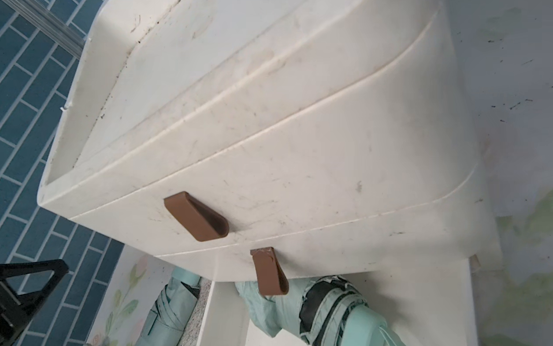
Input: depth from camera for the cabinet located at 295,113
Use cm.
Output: 10.7 cm.
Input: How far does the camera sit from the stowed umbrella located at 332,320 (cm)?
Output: 24.2 cm.
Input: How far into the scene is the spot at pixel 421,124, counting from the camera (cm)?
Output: 10.9 cm.
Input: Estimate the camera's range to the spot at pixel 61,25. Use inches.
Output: 27.9 in.
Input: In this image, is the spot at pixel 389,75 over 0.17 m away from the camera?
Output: No.
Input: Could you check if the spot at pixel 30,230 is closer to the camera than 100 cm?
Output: Yes.
